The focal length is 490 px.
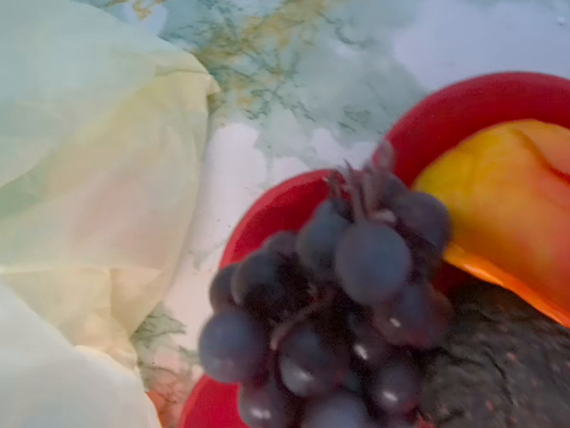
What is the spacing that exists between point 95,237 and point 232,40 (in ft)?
0.335

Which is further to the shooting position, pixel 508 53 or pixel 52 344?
pixel 508 53

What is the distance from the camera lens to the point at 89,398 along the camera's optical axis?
0.148 m

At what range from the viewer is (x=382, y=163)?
140mm

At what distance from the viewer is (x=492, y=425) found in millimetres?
140

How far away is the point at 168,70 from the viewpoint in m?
0.234

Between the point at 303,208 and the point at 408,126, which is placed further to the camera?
the point at 303,208

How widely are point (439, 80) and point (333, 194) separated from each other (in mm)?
80

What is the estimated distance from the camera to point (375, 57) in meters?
0.202

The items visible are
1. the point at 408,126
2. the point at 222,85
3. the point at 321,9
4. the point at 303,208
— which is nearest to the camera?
the point at 408,126

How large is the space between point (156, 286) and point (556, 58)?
7.96 inches

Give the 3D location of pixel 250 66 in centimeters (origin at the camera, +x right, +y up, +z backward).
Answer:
(-1.3, 6.4, -23.5)

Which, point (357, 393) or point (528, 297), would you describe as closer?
point (528, 297)

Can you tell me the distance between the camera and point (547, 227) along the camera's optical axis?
0.108 m

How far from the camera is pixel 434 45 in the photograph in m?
0.189

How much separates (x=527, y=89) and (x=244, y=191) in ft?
0.469

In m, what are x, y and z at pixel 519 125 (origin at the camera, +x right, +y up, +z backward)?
(0.067, 0.024, -0.130)

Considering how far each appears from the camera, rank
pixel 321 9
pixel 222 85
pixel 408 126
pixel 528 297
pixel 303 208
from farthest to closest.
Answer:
pixel 222 85
pixel 321 9
pixel 303 208
pixel 408 126
pixel 528 297

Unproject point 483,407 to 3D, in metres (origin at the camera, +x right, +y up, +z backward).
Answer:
(0.061, -0.055, -0.140)

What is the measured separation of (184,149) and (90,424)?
13.3 cm

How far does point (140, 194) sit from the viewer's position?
0.233 metres

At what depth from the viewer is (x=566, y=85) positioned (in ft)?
0.400

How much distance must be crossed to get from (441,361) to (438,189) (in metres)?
0.051
